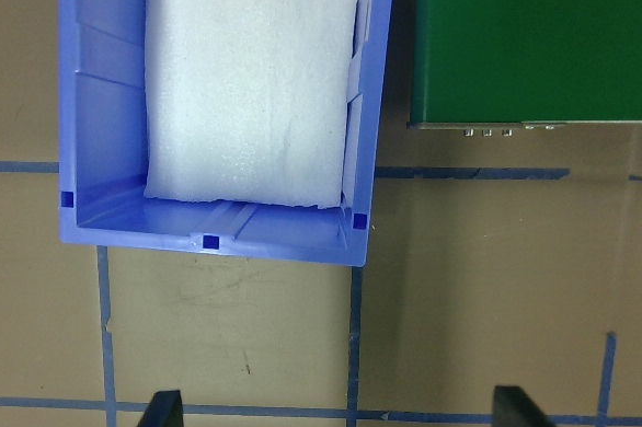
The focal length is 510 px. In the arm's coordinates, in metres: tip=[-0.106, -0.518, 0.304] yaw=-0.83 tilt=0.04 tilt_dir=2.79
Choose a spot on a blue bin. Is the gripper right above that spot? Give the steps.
Blue bin: at (105, 209)
Going straight down, the gripper lands at: (322, 237)
Gap right in the image ≈ -0.155 m
Gap up in the image ≈ 0.040 m
Image right, in the arm's axes = (cos(yaw), sin(yaw)) = (cos(-0.83), sin(-0.83)) = (0.675, -0.738)
Image up, in the arm's axes = (-sin(yaw), cos(yaw)) = (0.738, 0.675)
Move = gap right × image right + gap up × image up = -0.155 × (0.675, -0.738) + 0.040 × (0.738, 0.675) = (-0.075, 0.141) m
Goal = tip + move = (-0.106, -0.518) + (-0.075, 0.141) = (-0.181, -0.377) m
Distance to move = √((-0.075)² + 0.141²) = 0.160 m
Lined up (within 0.02 m)? 0.160 ≥ 0.02, so no
